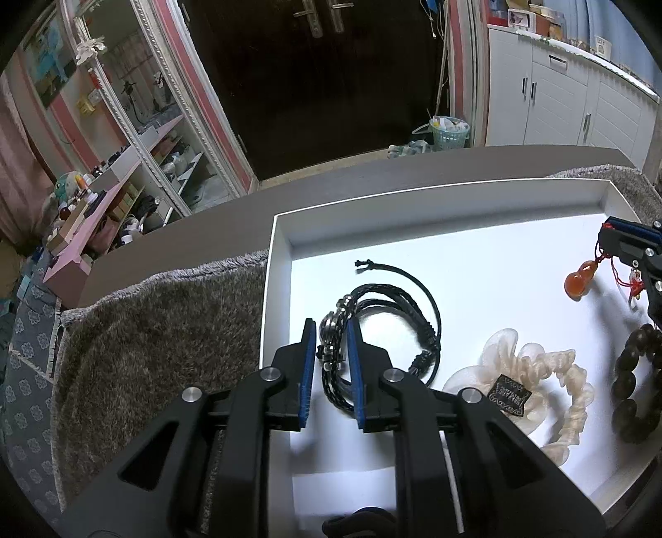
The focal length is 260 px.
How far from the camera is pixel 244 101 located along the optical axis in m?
1.25

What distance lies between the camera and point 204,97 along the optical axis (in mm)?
1042

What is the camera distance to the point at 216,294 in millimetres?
185

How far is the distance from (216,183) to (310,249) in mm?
1955

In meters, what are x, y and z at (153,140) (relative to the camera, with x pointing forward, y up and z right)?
(1.154, 0.760, -1.085)

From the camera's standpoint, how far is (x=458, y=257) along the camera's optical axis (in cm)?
15.9

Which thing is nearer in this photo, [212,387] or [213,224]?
[212,387]

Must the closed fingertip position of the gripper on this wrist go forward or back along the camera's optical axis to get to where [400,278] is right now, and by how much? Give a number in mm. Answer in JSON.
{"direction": "forward", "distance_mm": 29}

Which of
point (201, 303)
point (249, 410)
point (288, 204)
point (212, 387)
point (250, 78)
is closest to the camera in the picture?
point (249, 410)

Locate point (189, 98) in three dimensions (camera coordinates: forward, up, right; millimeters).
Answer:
(919, 814, -694)

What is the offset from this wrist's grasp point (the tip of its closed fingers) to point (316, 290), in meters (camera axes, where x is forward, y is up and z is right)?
(0.037, 0.018, -0.009)

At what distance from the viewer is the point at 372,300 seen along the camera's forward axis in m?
0.15

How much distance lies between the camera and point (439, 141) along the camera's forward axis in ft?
4.41

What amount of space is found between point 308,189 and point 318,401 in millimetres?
191

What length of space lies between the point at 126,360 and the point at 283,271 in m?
0.17

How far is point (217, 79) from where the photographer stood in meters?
1.09

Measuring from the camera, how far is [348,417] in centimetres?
11.8

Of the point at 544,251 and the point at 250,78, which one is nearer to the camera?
the point at 544,251

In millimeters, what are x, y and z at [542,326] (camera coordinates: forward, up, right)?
(117, -39, 134)

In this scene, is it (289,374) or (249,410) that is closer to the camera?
(249,410)

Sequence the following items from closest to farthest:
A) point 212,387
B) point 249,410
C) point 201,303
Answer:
point 249,410, point 212,387, point 201,303

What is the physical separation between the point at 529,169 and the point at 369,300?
0.778 feet

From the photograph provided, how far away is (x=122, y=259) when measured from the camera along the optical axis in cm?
26.2

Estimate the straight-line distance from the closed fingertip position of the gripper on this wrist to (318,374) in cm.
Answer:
2.8

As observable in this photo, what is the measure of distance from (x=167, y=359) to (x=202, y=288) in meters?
0.07

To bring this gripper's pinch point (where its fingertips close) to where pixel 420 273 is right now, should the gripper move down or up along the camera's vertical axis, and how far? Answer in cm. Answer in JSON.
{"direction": "up", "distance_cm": 2.9}

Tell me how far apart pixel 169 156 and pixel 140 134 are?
443 mm
